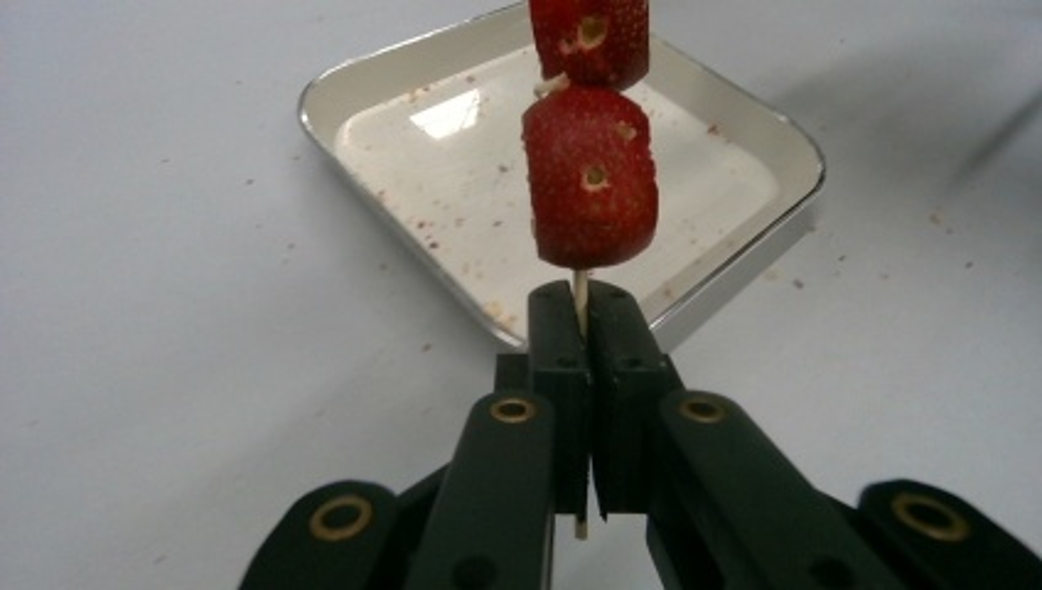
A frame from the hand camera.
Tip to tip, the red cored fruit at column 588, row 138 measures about 1.1in.
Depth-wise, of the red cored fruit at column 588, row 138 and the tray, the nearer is the red cored fruit.
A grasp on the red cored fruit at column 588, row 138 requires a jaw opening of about 0.8in.
